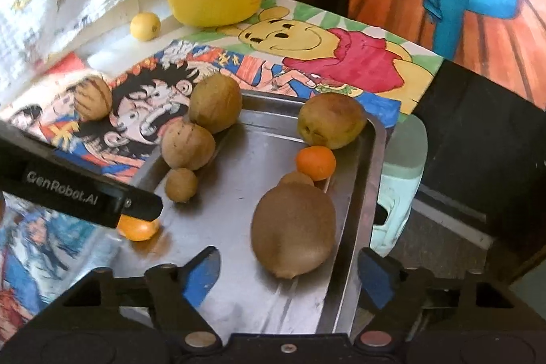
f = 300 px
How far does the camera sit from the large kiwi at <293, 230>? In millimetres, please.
The camera is 180 millimetres from the large kiwi at <293, 230>.
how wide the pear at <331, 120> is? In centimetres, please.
Something like 6.1 centimetres.
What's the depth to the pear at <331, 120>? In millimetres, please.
Around 245 millimetres.
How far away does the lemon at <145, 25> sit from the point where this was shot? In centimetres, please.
I'd estimate 41.9 centimetres.
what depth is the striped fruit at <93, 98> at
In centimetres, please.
Maybe 28.5 centimetres.
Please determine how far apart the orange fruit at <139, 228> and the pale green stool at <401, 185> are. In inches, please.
23.2 inches
